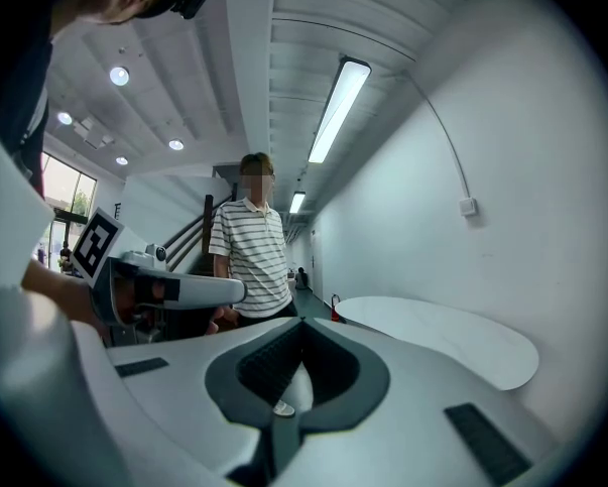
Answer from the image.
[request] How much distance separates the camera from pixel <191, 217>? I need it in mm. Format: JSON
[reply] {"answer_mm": 2417}
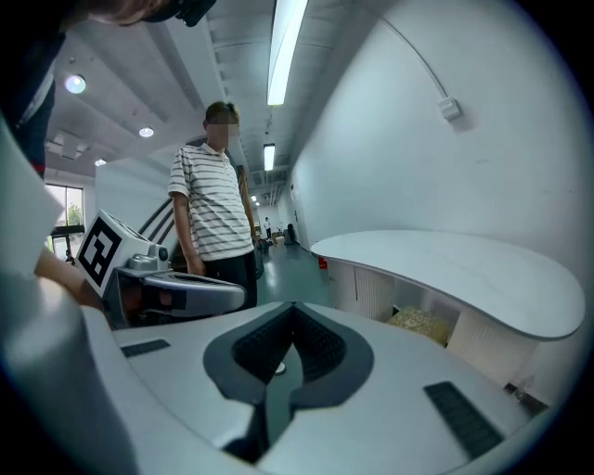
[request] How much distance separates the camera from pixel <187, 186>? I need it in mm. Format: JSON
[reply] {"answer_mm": 527}
